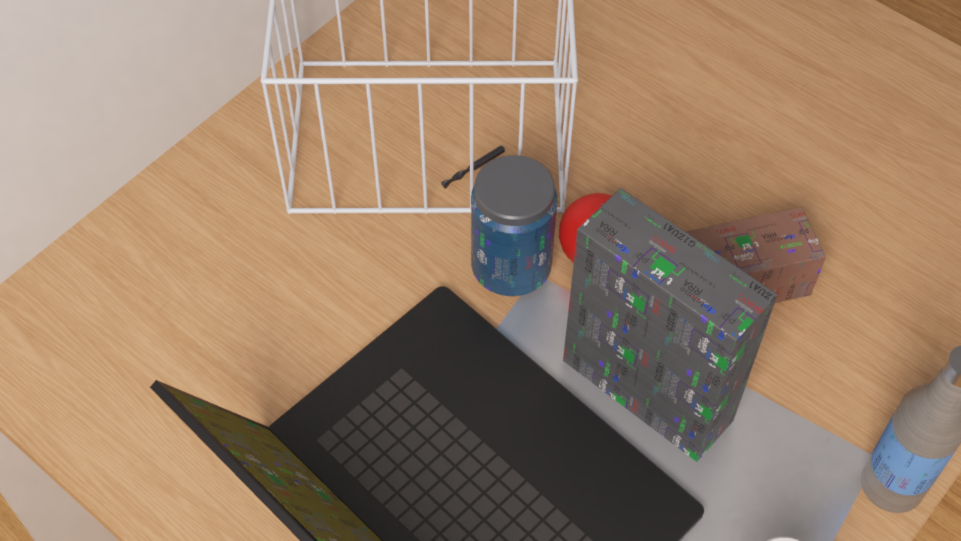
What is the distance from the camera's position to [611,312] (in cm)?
120.1

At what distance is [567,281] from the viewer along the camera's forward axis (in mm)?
1392

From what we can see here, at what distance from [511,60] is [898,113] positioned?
0.445m

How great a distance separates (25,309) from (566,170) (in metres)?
0.571

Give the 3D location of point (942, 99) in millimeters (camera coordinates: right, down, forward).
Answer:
(528, -195, 1531)

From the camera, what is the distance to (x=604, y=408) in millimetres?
1307

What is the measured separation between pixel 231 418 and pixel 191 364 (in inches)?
6.99

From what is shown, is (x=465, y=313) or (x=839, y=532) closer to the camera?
(x=839, y=532)

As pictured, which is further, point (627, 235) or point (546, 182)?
point (546, 182)

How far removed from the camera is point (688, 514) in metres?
1.233

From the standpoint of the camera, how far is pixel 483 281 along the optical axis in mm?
1368

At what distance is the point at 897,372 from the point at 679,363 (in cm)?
28.9

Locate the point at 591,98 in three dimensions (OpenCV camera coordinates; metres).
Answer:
(0.127, -0.196, 1.530)

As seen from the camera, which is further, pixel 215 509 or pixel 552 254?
pixel 552 254

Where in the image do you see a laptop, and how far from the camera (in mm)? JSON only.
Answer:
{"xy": [444, 446], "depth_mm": 1269}

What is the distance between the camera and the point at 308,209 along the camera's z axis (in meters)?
1.434

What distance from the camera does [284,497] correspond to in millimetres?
1058

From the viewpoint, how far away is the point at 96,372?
1.330m
